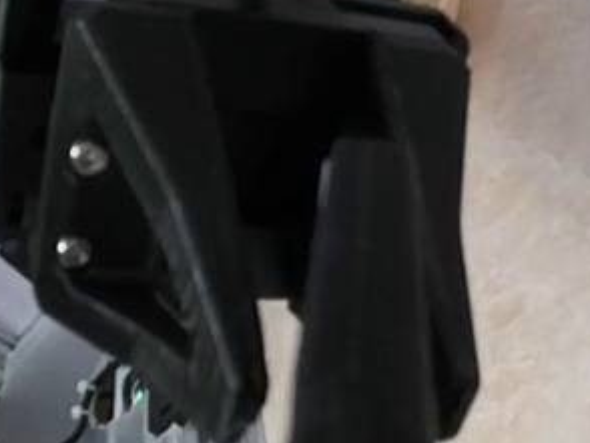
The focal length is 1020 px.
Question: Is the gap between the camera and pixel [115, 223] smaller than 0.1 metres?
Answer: nope

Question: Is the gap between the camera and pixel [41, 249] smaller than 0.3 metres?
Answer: yep

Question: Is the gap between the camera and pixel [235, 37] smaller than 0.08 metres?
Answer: nope

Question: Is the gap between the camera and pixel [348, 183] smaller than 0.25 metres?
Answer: yep

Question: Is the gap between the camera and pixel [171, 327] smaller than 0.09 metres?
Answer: nope

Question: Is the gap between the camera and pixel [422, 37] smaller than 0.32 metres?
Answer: yep

